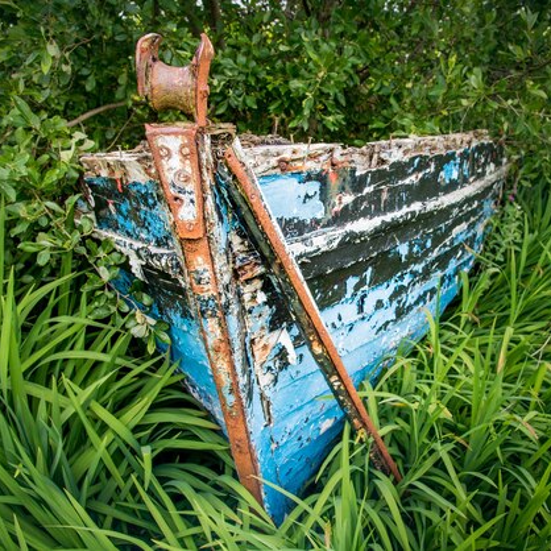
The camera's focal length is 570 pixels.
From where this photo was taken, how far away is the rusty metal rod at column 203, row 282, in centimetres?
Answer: 155.7
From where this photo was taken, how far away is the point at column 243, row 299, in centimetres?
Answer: 165.8
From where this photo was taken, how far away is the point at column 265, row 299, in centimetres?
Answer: 172.4
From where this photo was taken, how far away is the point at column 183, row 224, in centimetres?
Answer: 148.8
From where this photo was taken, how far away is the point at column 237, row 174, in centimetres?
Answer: 145.8
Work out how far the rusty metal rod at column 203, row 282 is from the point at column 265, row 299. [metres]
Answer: 0.238
